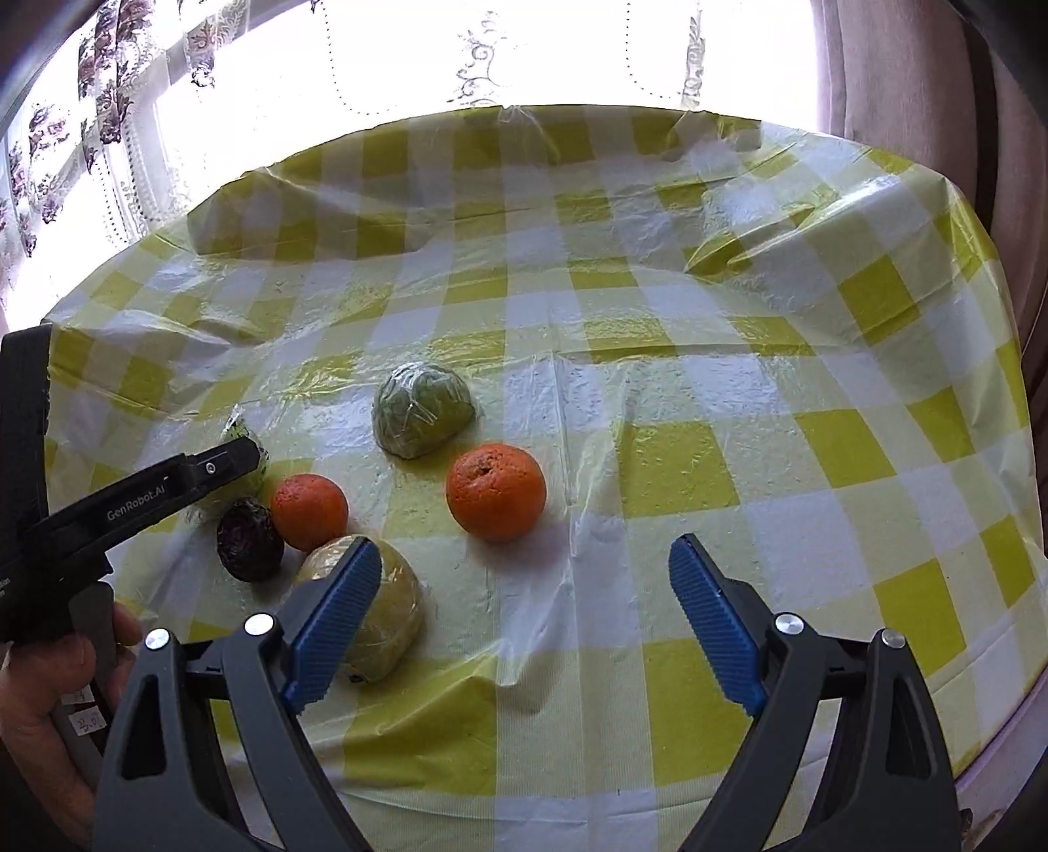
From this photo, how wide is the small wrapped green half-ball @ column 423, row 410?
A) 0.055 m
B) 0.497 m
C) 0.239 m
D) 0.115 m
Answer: A)
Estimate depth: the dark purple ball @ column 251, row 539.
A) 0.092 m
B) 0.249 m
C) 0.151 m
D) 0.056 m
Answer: C)
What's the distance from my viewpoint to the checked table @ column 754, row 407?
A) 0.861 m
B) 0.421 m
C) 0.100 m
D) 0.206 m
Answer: D)
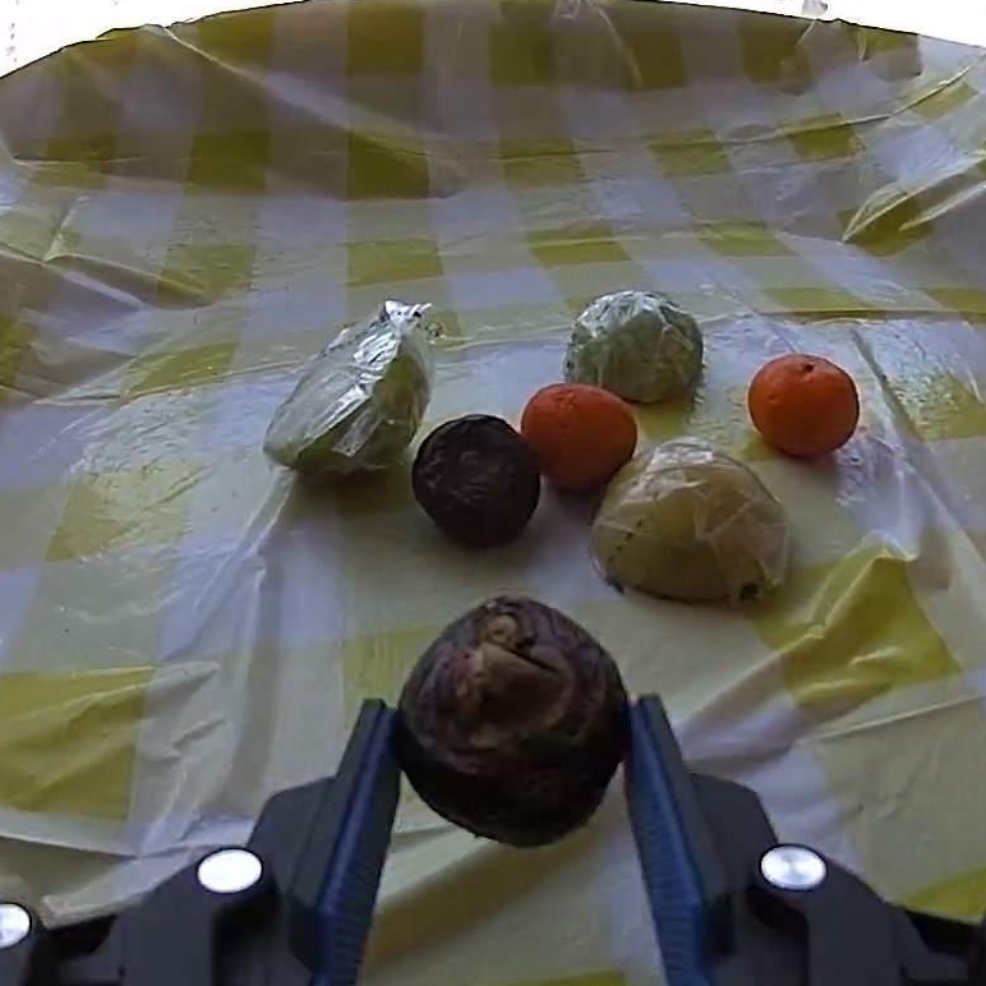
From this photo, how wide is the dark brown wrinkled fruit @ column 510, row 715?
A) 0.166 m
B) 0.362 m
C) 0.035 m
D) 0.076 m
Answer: C)
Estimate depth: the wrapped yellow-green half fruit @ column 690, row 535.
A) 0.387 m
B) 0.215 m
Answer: B)
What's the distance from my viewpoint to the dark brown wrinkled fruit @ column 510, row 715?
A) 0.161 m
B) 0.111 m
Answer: B)
